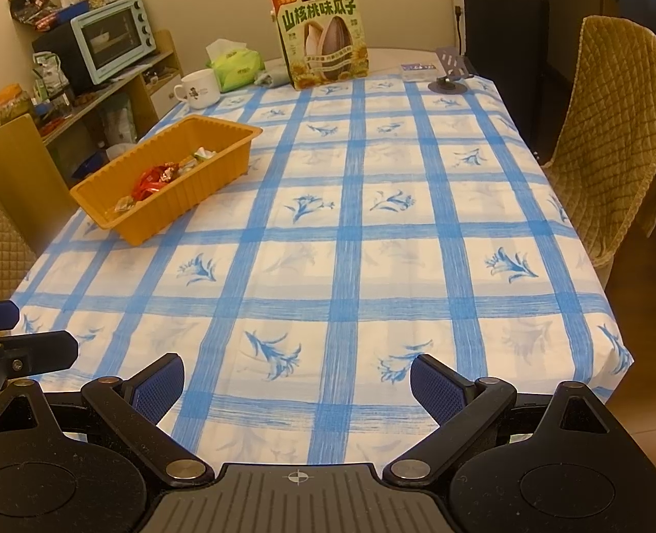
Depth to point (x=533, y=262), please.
37.8 centimeters
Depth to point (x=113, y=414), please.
6.7 centimeters
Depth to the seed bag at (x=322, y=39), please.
74.6 centimeters
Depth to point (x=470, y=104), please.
66.9 centimeters
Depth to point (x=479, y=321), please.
33.8 centimeters
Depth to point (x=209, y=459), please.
27.3 centimeters
